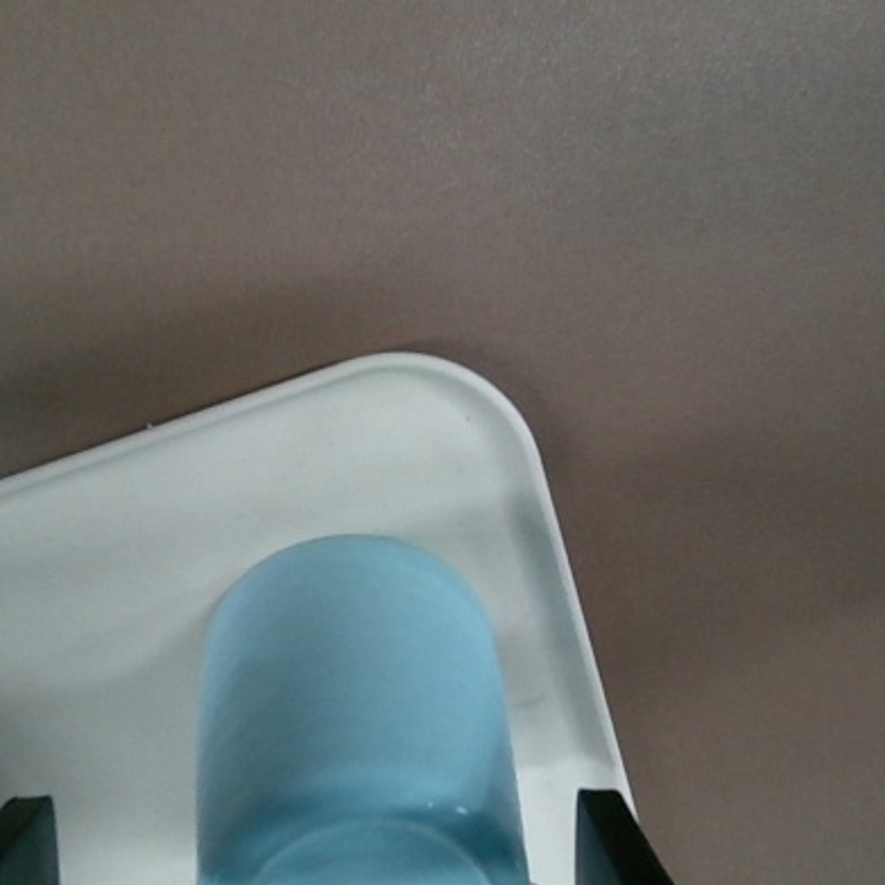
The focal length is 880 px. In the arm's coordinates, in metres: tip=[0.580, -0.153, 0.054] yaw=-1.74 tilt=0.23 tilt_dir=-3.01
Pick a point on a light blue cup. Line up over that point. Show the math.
Light blue cup: at (361, 843)
Going straight down, the gripper lands at: (320, 809)
Error right in the image ≈ 0.006 m
Error up in the image ≈ 0.014 m (measured in the arm's xy plane; from this camera angle, the point appears below the landing spot)
Image right, in the arm's axes = (cos(yaw), sin(yaw)) = (cos(-1.74), sin(-1.74)) = (-0.168, -0.986)
Image up, in the arm's axes = (-sin(yaw), cos(yaw)) = (0.986, -0.168)
Move = error right × image right + error up × image up = 0.006 × (-0.168, -0.986) + 0.014 × (0.986, -0.168) = (0.013, -0.008) m
Goal = tip + move = (0.580, -0.153) + (0.013, -0.008) = (0.593, -0.161) m
Length of the move = √(0.013² + (-0.008)²) = 0.015 m
Lined up before the move (within 0.02 m)? 0.015 < 0.02, so yes
